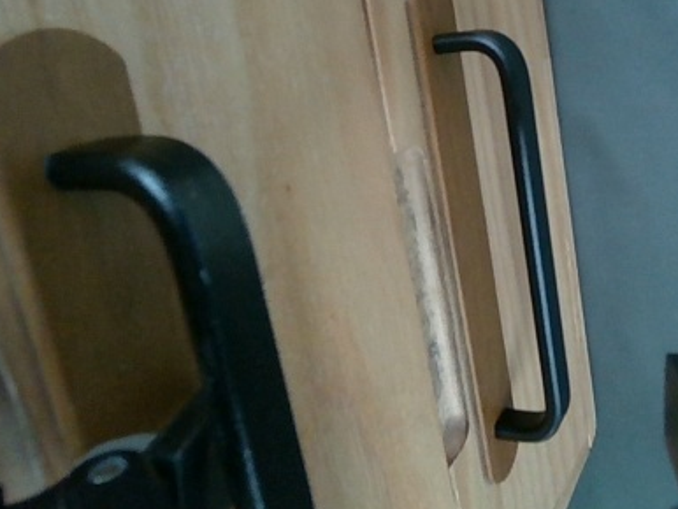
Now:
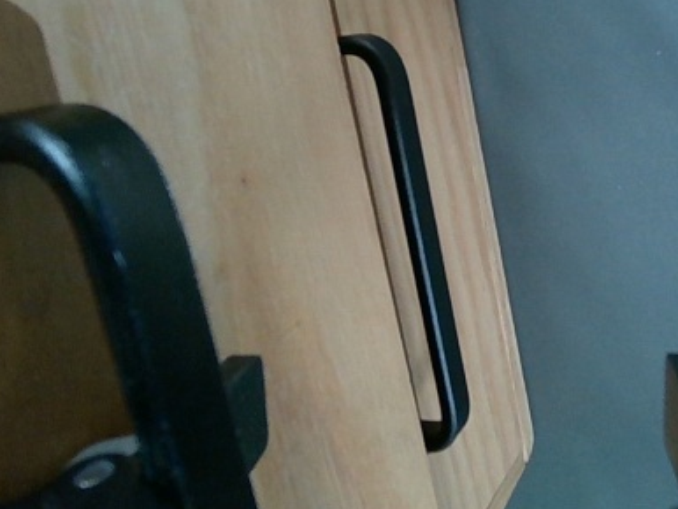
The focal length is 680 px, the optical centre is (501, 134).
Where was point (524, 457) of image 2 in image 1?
[588, 444]
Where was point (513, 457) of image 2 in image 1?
[581, 444]
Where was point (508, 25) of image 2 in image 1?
[595, 18]
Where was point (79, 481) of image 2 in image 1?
on the gripper
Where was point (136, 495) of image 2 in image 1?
on the gripper
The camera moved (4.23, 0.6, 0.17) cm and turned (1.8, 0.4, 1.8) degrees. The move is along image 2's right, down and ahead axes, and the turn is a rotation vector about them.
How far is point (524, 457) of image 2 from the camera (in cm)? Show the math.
Same point in image 1: (588, 444)
Lens distortion: small
Corrected for the turn = (588, 444) rotated by (-1.8, -0.4, -1.8) degrees = (595, 467)
Shift in x = 595 - 524 = 71 px
Pixels from centre = 595 - 501 = 94 px
Depth = (focal length · move right - pixels from centre · move ahead) / shift = (680 · 4.23 - 94 · 0.17) / 71 = (2876.4 - 15.98) / 71 = 2860.42 / 71 = 40.3 cm
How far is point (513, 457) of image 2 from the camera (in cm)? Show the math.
Same point in image 1: (581, 444)
Lens distortion: small
Corrected for the turn = (581, 444) rotated by (-1.8, -0.4, -1.8) degrees = (588, 467)
Shift in x = 588 - 513 = 75 px
Pixels from centre = 588 - 501 = 87 px
Depth = (focal length · move right - pixels from centre · move ahead) / shift = (680 · 4.23 - 87 · 0.17) / 75 = (2876.4 - 14.79) / 75 = 2861.61 / 75 = 38.2 cm
